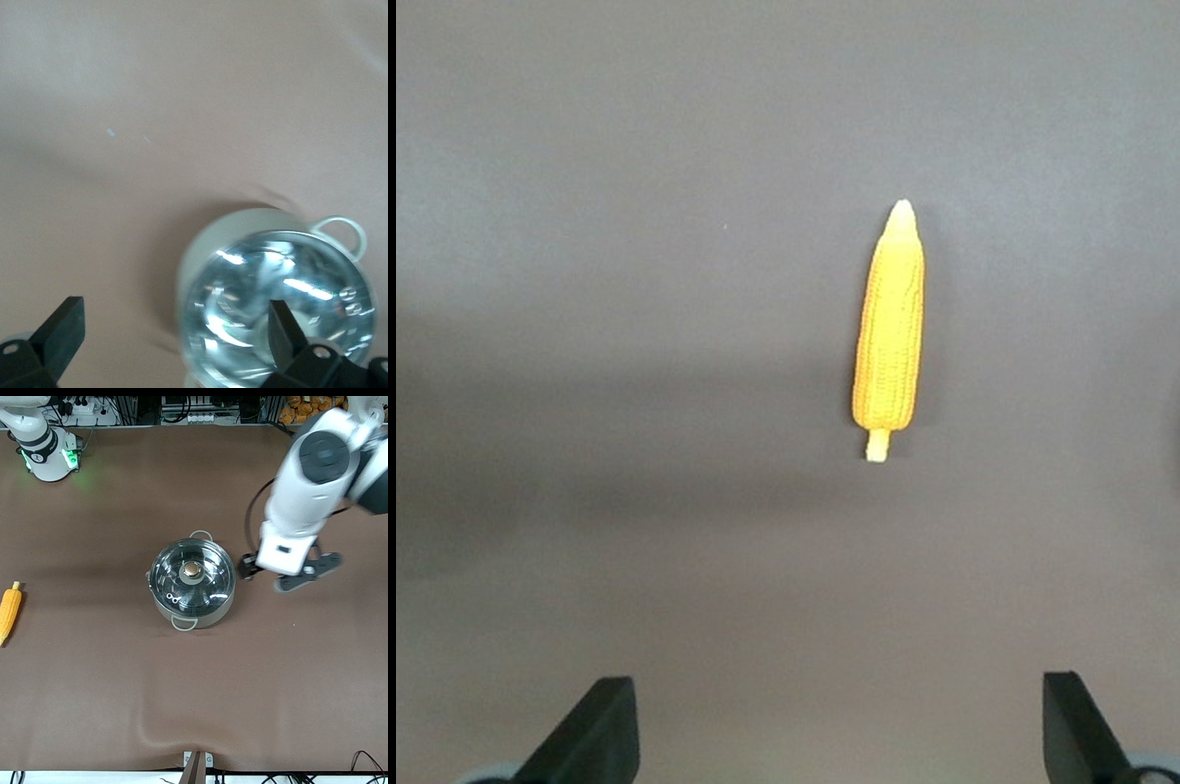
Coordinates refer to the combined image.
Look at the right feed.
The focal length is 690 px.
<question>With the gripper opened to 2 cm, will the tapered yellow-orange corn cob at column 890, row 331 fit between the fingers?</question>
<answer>no</answer>
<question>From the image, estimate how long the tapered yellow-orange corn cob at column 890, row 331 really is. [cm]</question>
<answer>about 20.9 cm</answer>
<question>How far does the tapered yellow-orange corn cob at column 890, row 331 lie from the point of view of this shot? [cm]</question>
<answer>about 54.2 cm</answer>
